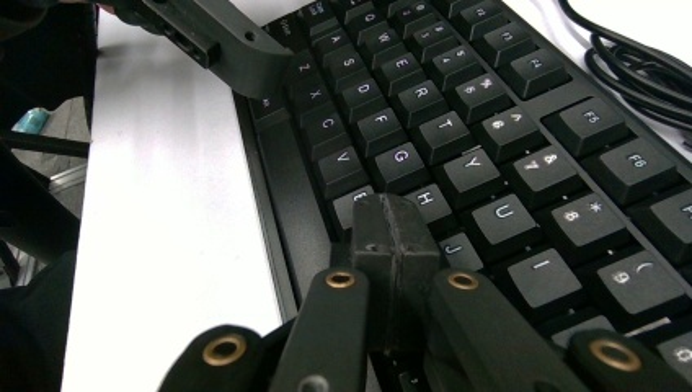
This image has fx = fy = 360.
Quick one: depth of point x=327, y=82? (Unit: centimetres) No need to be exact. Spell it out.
Sixteen centimetres.
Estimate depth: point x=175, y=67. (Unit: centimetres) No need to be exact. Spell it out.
Twenty-two centimetres.
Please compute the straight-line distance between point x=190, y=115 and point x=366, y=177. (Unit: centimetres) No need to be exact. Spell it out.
Twelve centimetres.
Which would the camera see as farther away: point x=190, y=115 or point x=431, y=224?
Point x=190, y=115.
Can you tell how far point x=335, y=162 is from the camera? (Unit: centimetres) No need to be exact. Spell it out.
Thirteen centimetres.
